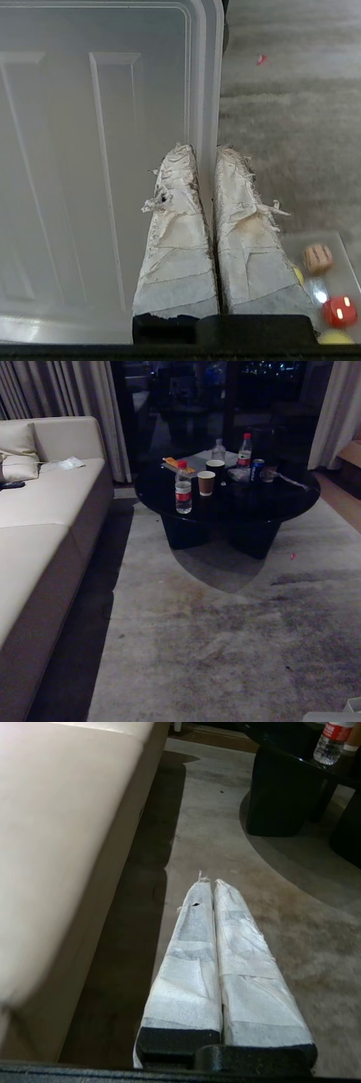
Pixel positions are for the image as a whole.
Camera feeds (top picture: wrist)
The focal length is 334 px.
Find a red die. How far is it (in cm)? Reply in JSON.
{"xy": [339, 312], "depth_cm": 62.7}
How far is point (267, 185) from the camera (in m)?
0.87
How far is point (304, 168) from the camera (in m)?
0.90
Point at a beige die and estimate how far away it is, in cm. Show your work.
Pixel: (317, 258)
Endpoints: (314, 243), (322, 274)
Apparent size = sqrt((322 - 314)**2 + (274 - 243)**2) = 32 px
True size ~ 6.5 cm
Distance = focal length * true size / apparent size = 334 * 6.5 / 32 = 67.8 cm
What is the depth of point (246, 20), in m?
1.40
